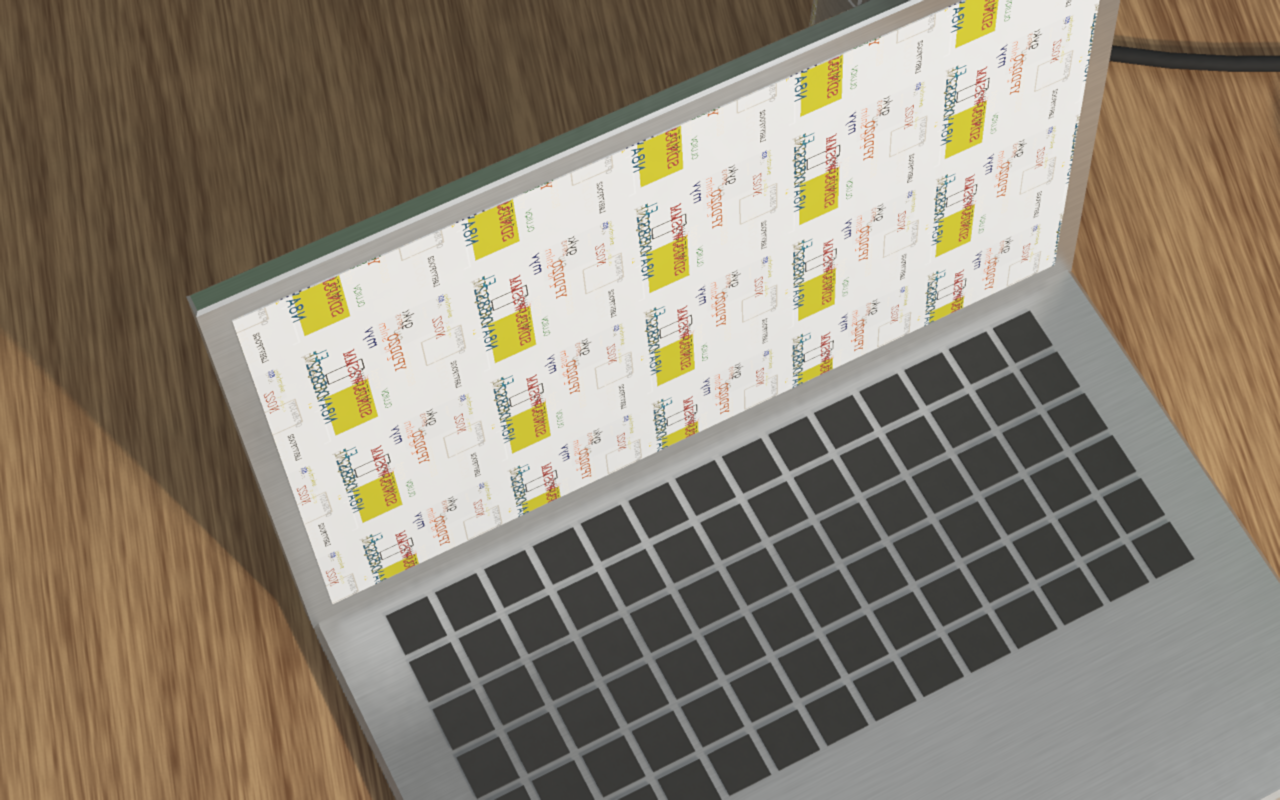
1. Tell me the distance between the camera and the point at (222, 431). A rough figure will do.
Roughly 843 millimeters.
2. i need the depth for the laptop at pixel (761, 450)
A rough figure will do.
Looks like 829 millimeters.
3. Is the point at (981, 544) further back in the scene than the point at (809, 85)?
Yes
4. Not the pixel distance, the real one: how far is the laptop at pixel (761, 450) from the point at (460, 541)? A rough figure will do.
114 millimeters or so.
